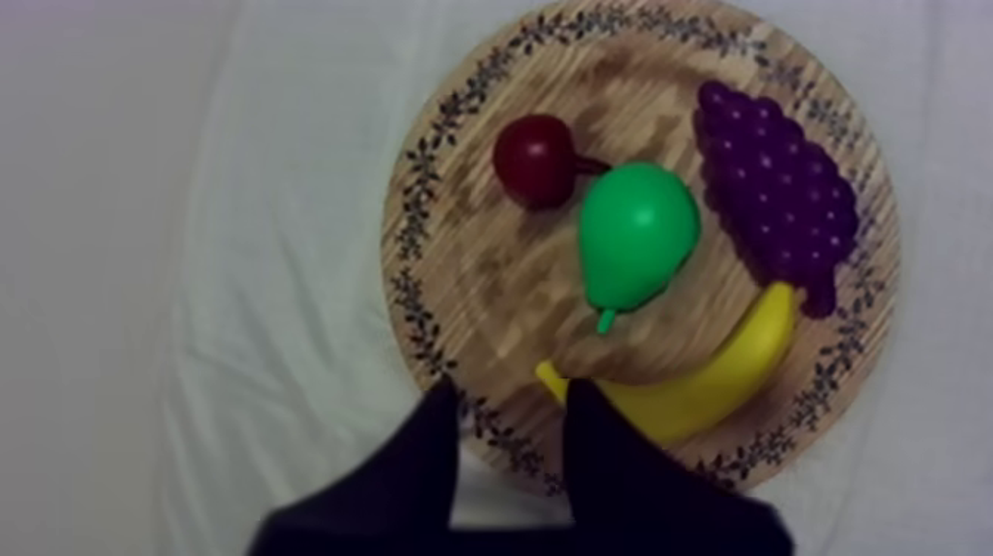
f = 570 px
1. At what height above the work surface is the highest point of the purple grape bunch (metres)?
0.053
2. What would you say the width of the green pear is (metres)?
0.071
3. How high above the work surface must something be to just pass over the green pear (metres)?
0.062
